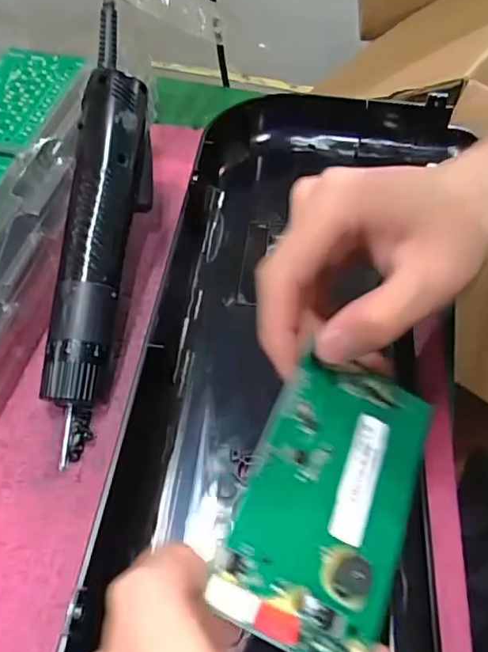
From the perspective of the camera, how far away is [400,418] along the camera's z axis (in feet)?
0.76

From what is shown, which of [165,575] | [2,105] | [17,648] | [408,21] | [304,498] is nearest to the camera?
[165,575]

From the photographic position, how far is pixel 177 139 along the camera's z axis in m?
0.46

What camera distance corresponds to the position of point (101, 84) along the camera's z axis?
1.093 feet

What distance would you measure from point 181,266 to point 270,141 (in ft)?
0.48

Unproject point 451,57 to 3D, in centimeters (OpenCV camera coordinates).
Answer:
(22.3, -28.9, 58.3)

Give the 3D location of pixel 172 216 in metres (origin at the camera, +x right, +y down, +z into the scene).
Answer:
(-0.051, -0.079, 0.404)

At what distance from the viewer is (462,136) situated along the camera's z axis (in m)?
0.43

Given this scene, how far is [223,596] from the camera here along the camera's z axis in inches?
7.00

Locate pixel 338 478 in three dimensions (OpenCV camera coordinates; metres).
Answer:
(0.035, 0.057, 0.213)

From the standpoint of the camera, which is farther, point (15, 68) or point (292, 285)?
point (15, 68)

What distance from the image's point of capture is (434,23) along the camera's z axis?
2.803ft

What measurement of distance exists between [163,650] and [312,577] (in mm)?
66

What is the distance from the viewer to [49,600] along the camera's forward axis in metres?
0.26

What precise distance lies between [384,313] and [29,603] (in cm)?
19.8

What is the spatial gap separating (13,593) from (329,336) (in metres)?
0.18

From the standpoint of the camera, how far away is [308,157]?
0.45 metres

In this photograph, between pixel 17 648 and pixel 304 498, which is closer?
pixel 304 498

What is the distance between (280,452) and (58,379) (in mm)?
137

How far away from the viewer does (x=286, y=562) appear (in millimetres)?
194

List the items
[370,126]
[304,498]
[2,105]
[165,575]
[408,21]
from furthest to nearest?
[408,21] → [370,126] → [2,105] → [304,498] → [165,575]

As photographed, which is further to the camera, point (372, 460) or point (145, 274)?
point (145, 274)

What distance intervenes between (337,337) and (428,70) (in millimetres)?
489
